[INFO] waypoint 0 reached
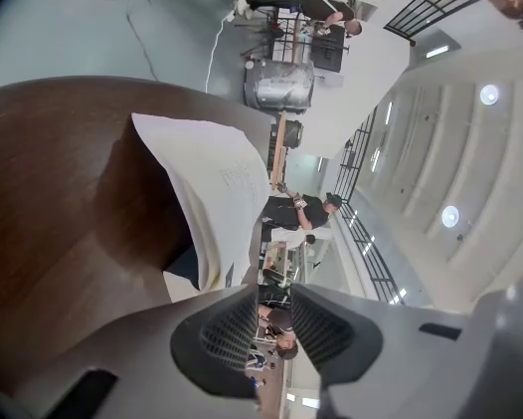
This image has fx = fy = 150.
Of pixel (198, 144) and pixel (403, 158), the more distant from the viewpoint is pixel (403, 158).
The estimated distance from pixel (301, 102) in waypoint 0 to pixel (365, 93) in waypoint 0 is 2.3 m.
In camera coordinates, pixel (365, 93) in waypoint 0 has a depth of 2.6 m.
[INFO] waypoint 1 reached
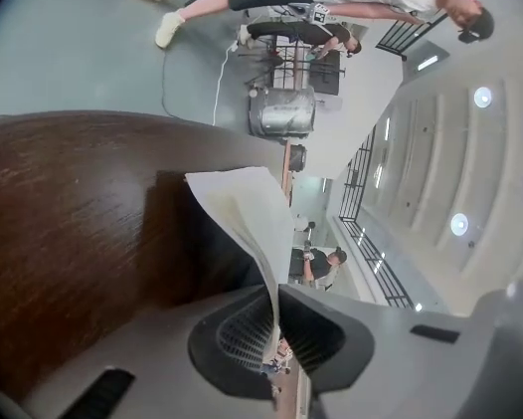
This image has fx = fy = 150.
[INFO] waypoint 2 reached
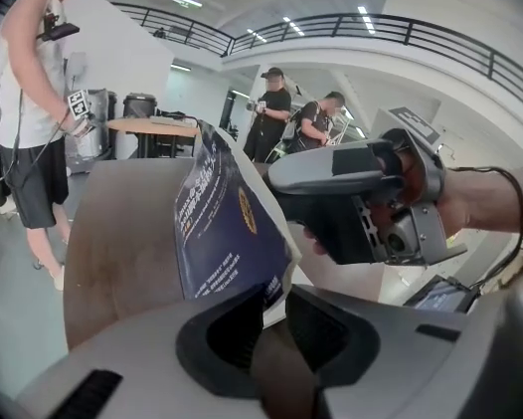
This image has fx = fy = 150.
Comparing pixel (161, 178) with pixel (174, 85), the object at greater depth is pixel (174, 85).
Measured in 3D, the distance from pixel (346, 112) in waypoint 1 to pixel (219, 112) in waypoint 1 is 3.3 m.
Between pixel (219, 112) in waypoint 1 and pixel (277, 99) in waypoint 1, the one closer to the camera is pixel (219, 112) in waypoint 1.
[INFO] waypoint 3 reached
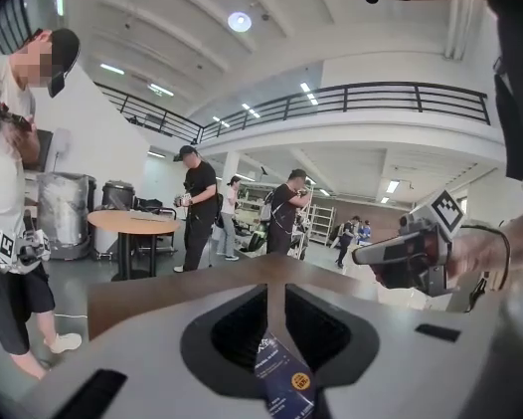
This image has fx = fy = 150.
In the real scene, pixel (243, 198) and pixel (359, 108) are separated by 3.0 m, point to point.
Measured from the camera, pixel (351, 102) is 2.1 m away.
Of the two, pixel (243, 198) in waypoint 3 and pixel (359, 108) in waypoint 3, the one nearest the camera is pixel (359, 108) in waypoint 3.
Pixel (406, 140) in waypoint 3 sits 1.4 m from the camera.
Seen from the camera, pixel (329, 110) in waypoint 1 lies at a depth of 3.1 m.
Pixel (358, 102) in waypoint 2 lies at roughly 2.8 m from the camera.
